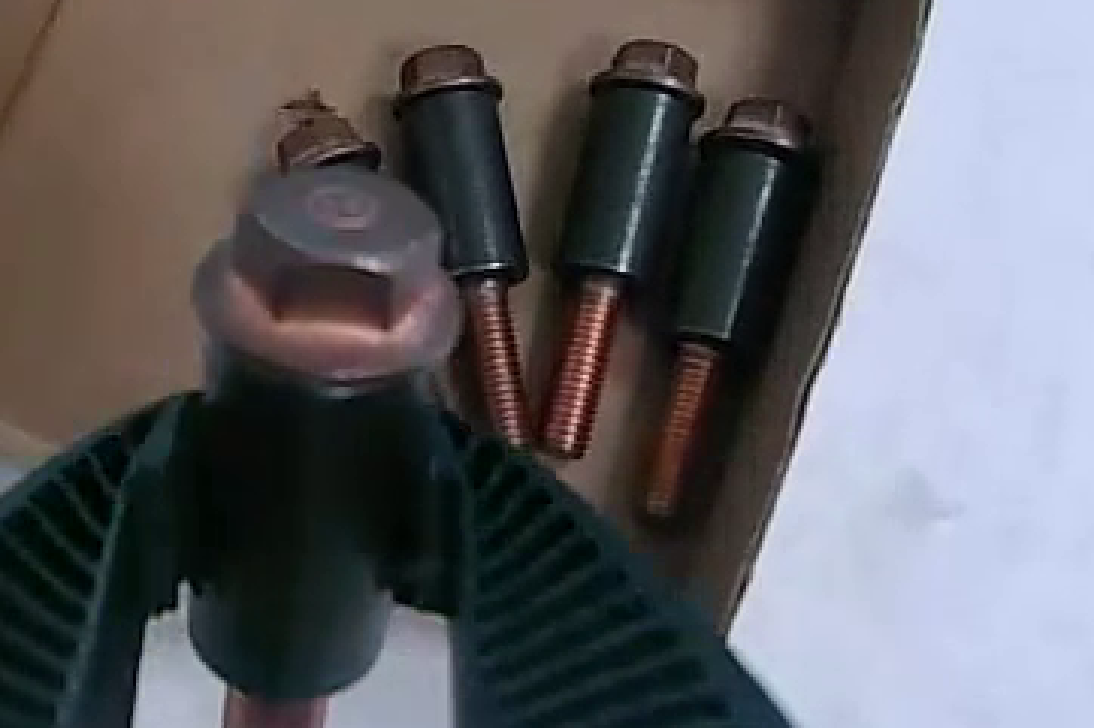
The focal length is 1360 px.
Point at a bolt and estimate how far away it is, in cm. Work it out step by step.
Pixel: (633, 167)
Edges: (577, 458), (656, 42)
Size in pixels = √((656 - 577)² + (458 - 42)²) = 423 px
Actual size ≈ 7.4 cm
Distance from the camera = focal length · actual size / size in pixels = 1360 · 7.4 / 423 = 23.8 cm
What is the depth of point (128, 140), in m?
0.26
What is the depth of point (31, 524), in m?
0.11
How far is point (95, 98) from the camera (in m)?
0.27
